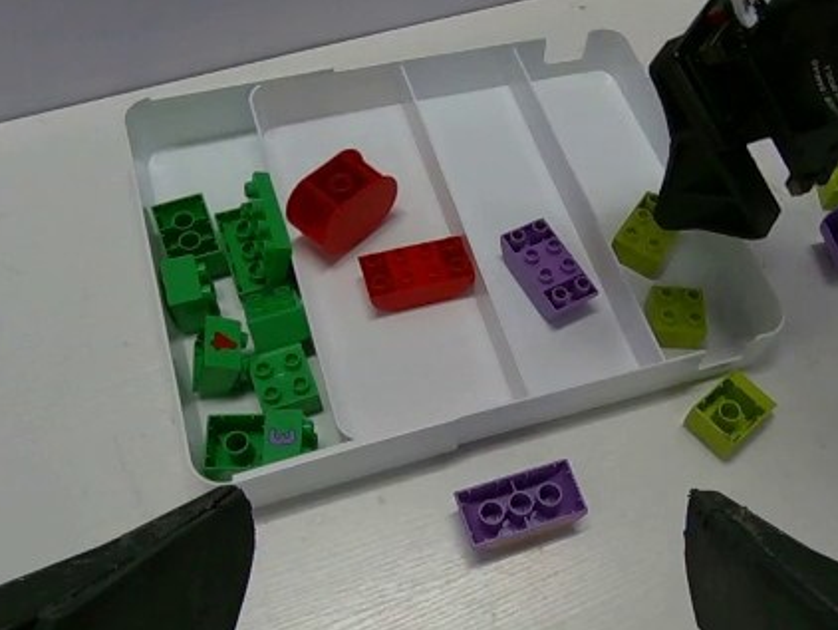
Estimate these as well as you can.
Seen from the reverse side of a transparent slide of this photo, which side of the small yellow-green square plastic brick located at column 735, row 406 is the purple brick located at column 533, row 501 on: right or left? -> right
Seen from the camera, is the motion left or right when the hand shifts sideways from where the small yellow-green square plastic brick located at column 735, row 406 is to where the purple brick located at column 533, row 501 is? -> left
